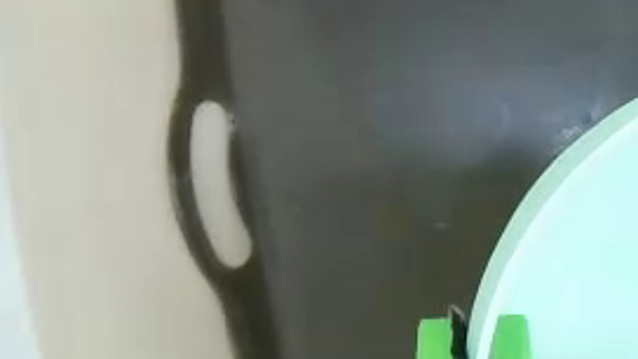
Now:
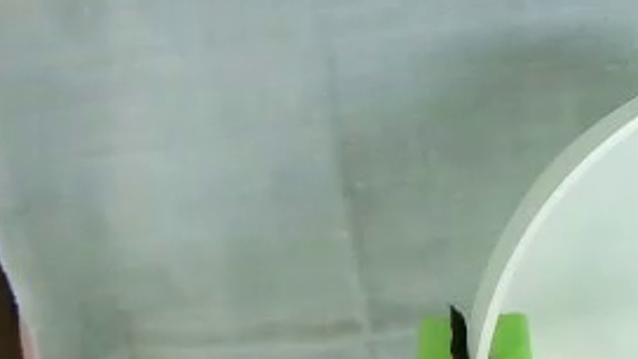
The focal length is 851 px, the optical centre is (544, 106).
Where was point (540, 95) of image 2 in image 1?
[459, 28]
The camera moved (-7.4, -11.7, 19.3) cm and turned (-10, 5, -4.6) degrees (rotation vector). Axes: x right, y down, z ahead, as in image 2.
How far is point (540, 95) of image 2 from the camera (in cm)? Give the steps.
In image 1: (459, 28)
Lens distortion: small
With the camera's turn undone = (459, 28) rotated by (10, -5, 4.6) degrees = (392, -138)
Parallax in y = -138 - 95 = -233 px
Pixels from centre = -138 - 106 = -244 px
Depth = (focal length * move down - pixels from centre * move ahead) / parallax = (851 * (-11.7) - (-244) * 19.3) / (-233) = (-9956.7 - (-4709.2)) / (-233) = -5247.5 / (-233) = 22.5 cm
